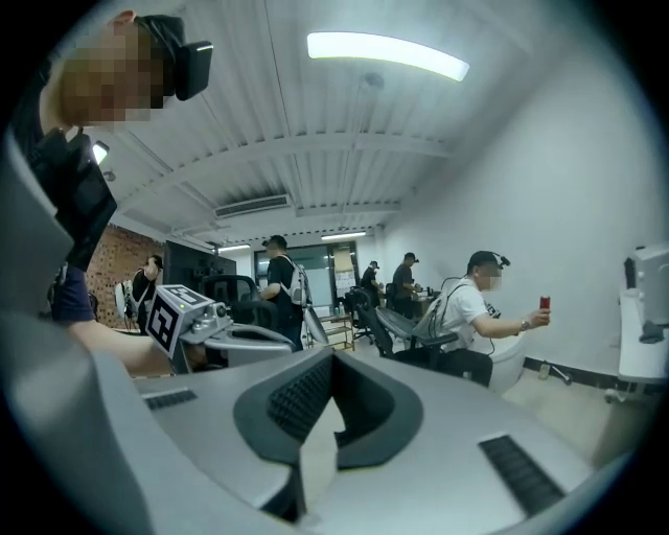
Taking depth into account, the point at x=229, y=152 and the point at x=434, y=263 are three hundred sixty-four centimetres apart.
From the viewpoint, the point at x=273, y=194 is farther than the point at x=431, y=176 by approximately fifty-six centimetres.
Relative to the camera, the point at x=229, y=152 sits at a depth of one hundred fifty-seven centimetres.
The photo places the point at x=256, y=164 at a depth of one hundred ninety-nine centimetres.
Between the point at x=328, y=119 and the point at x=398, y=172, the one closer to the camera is the point at x=328, y=119.
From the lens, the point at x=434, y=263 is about two hundred fifty-five centimetres away.
